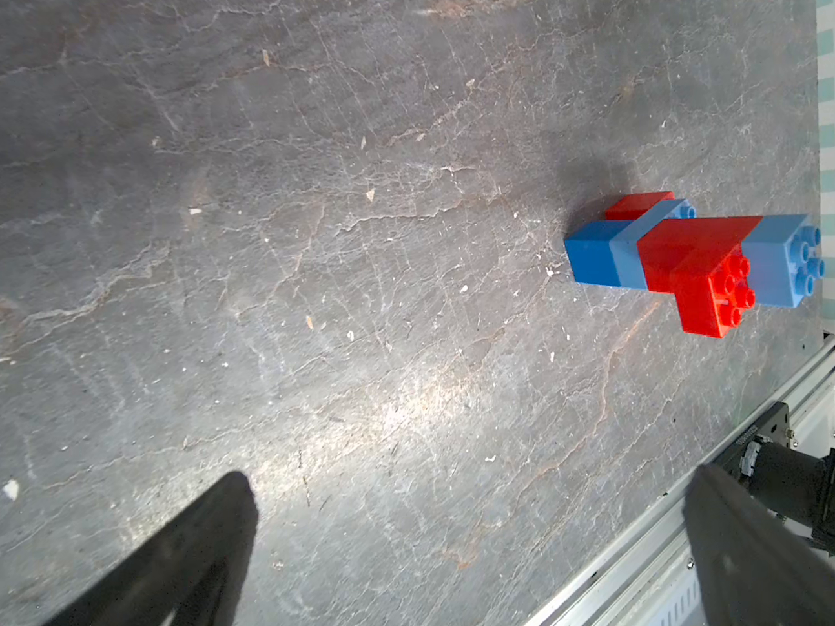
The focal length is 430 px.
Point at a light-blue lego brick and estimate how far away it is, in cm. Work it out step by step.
Location: (782, 242)
Endpoints: (778, 215), (787, 308)
Apparent size = √((787 - 778)² + (308 - 215)²) = 93 px
Real size ≈ 4.4 cm
Distance = focal length × real size / apparent size = 430 × 4.4 / 93 = 20.3 cm
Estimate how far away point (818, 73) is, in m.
0.619
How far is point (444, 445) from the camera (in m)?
0.249
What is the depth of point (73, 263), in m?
0.155
